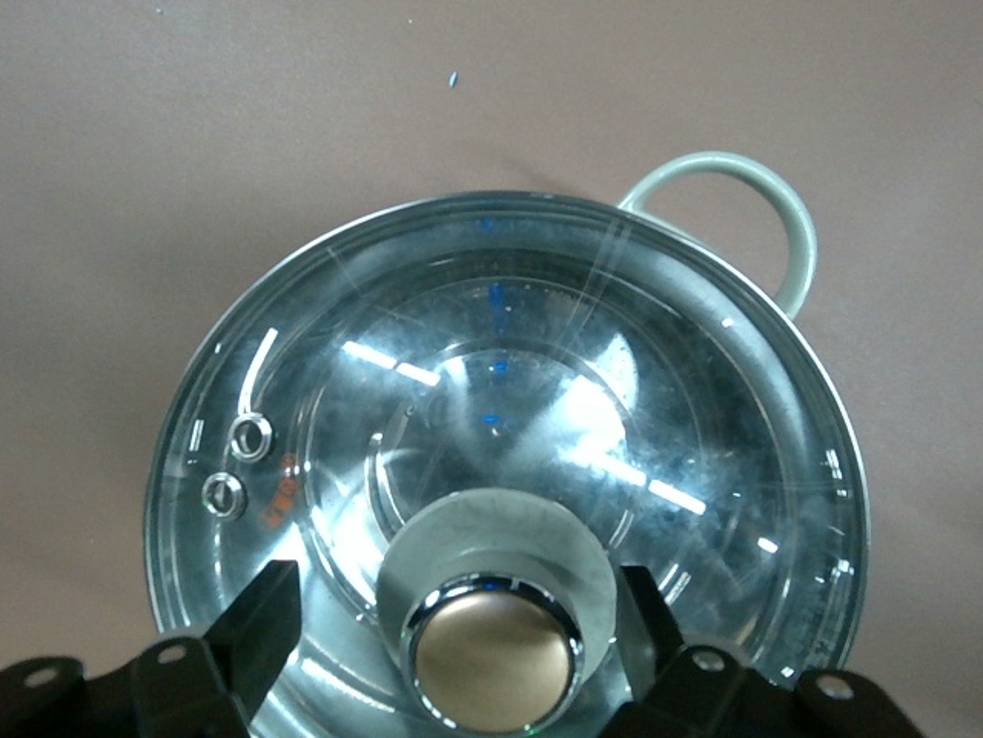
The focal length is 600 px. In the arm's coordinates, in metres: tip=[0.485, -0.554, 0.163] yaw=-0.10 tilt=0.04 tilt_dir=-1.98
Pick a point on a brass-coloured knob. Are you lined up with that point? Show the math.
Brass-coloured knob: at (495, 643)
Where the gripper would land: (458, 600)
Gap right in the picture ~ 0.010 m
Gap up in the picture ~ 0.002 m
Picture right, in the arm's axes = (cos(yaw), sin(yaw)) = (cos(-0.10), sin(-0.10)) = (0.995, -0.100)
Picture up, in the arm's axes = (-sin(yaw), cos(yaw)) = (0.100, 0.995)
Move = gap right * picture right + gap up * picture up = 0.010 * (0.995, -0.100) + 0.002 * (0.100, 0.995) = (0.010, 0.001) m
New position = tip + move = (0.485, -0.554) + (0.010, 0.001) = (0.495, -0.553) m
Distance to move = sqrt(0.010**2 + 0.001**2) = 0.010 m
Lined up (within 0.02 m)? 0.010 < 0.02, so yes
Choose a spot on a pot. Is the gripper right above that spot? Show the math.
Pot: at (507, 462)
Where the gripper would land: (458, 600)
Gap right in the picture ~ 0.014 m
Gap up in the picture ~ 0.023 m
Picture right, in the arm's axes = (cos(yaw), sin(yaw)) = (cos(-0.10), sin(-0.10)) = (0.995, -0.100)
Picture up, in the arm's axes = (-sin(yaw), cos(yaw)) = (0.100, 0.995)
Move = gap right * picture right + gap up * picture up = 0.014 * (0.995, -0.100) + 0.023 * (0.100, 0.995) = (0.016, 0.021) m
New position = tip + move = (0.485, -0.554) + (0.016, 0.021) = (0.501, -0.533) m
Distance to move = sqrt(0.016**2 + 0.021**2) = 0.026 m
Lined up (within 0.02 m)? 0.026 >= 0.02, so no
